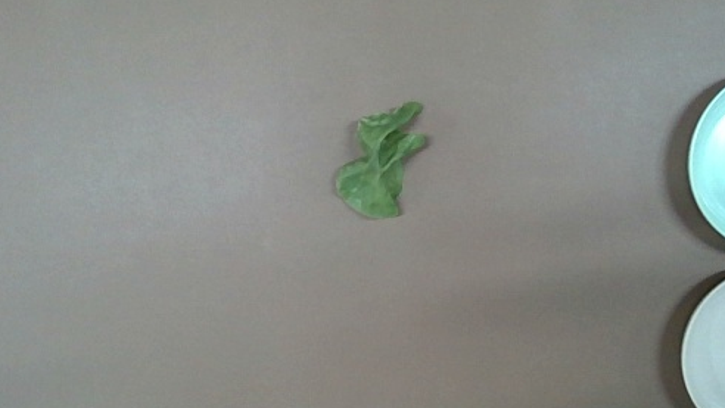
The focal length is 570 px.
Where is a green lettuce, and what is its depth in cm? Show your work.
Position in the image: (369, 183)
Opposite edges: (361, 212), (401, 106)
Apparent size = √((401 − 361)² + (212 − 106)²) = 113 px
Actual size ≈ 11.9 cm
Distance from the camera = focal length × actual size / apparent size = 570 × 11.9 / 113 = 60.0 cm
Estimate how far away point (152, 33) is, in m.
0.60
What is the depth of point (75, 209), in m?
0.62
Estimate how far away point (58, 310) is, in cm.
62.7
